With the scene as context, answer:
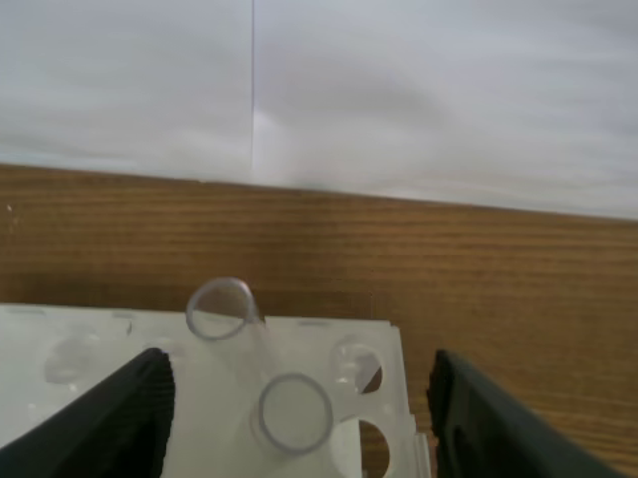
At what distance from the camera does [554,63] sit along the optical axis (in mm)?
224

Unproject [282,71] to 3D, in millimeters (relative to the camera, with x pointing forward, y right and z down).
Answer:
(229, -19, -88)

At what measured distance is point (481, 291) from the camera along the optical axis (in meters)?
0.27

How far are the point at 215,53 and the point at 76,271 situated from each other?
14.4 cm

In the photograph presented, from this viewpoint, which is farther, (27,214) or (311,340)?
(27,214)

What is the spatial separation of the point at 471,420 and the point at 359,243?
207mm

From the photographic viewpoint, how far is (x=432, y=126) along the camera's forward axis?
25.5cm

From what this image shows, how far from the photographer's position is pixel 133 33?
8.35 inches

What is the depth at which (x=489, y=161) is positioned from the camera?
0.28 meters

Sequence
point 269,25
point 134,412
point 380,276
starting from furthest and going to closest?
point 380,276 > point 269,25 > point 134,412

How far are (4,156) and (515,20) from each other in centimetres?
30.9

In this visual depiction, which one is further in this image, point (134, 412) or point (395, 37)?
point (395, 37)

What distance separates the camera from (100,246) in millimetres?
252

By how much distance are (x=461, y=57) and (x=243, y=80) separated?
0.11m

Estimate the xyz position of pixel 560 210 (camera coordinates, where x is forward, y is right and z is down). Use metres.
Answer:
(0.311, 0.168, -0.020)

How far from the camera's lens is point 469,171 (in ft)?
0.93

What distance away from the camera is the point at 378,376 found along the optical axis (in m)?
0.14
